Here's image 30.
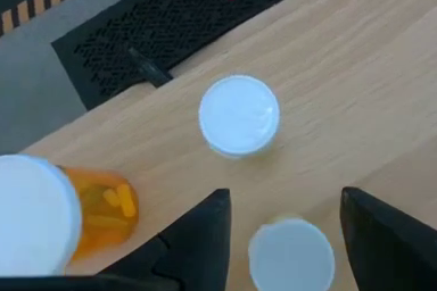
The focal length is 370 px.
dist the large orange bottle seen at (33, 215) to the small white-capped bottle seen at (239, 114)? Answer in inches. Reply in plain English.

In the real scene, the large orange bottle seen at (33, 215) and the small white-capped bottle seen at (239, 114) are separated by 3 inches, point to point.

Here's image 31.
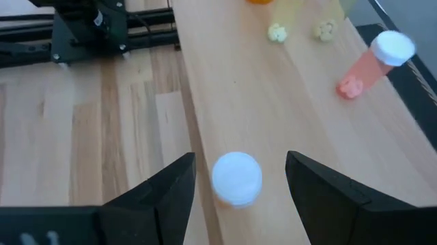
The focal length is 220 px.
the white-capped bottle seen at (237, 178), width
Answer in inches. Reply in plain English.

The white-capped bottle seen at (237, 178) is roughly 1 inch across.

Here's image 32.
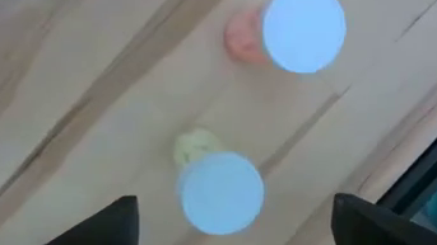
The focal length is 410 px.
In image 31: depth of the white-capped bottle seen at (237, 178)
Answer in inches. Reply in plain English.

The white-capped bottle seen at (237, 178) lies at roughly 5 inches from the camera.

